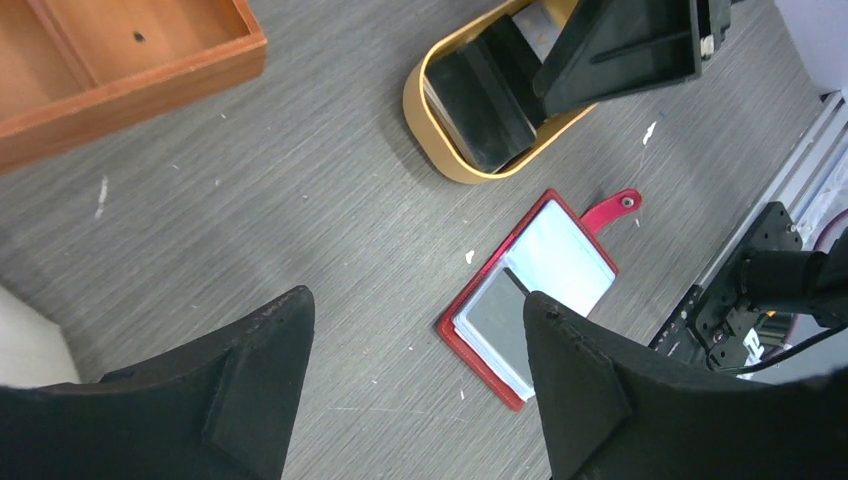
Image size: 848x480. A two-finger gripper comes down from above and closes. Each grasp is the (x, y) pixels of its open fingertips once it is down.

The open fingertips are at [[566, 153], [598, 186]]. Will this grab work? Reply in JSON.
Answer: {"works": false, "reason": "misses"}

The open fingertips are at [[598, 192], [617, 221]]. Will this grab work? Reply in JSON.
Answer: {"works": true}

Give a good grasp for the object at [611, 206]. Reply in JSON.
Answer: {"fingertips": [[594, 190], [619, 227]]}

